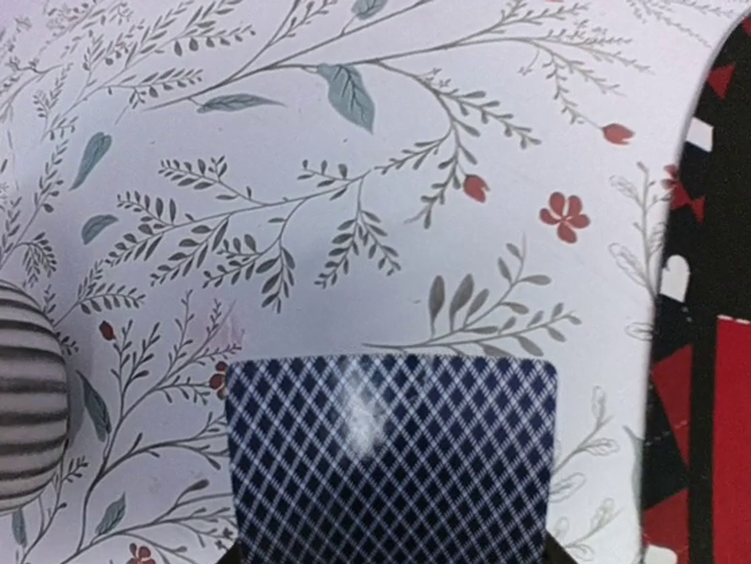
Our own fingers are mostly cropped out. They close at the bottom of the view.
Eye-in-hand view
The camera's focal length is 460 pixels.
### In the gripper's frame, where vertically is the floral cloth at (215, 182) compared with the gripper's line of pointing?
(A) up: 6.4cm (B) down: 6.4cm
A

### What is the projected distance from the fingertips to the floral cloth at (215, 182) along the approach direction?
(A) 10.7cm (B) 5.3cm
A

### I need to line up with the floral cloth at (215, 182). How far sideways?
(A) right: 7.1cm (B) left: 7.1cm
B

